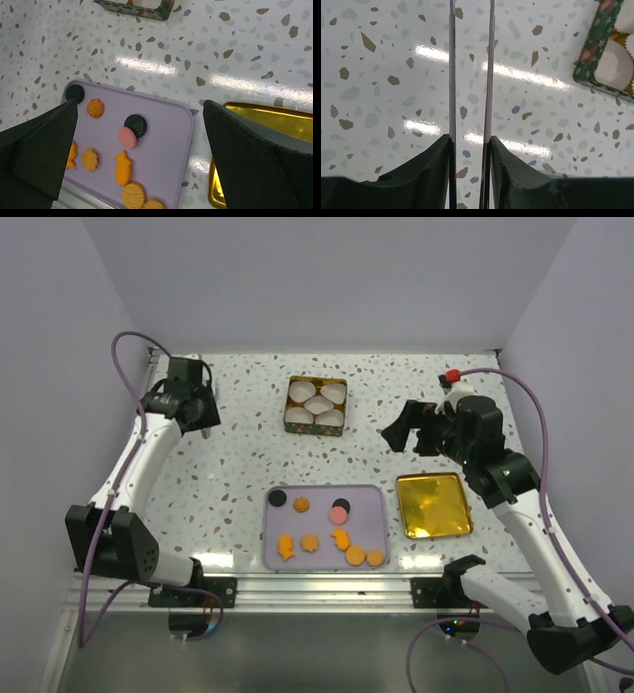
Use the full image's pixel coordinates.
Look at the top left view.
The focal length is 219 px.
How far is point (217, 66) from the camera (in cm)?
39.1
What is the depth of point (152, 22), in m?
0.46
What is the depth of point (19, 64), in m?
0.60
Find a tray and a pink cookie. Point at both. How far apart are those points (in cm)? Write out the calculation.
Tray: pixel (174, 130), depth ≈ 40.2 cm
Pink cookie: pixel (127, 137), depth ≈ 41.7 cm
Gap across the image ≈ 8.9 cm
Depth gap = 41.7 - 40.2 = 1.5 cm
Straight-line distance = √(gap across the image² + depth gap²) = √(8.9² + 1.5²) = 9.0 cm
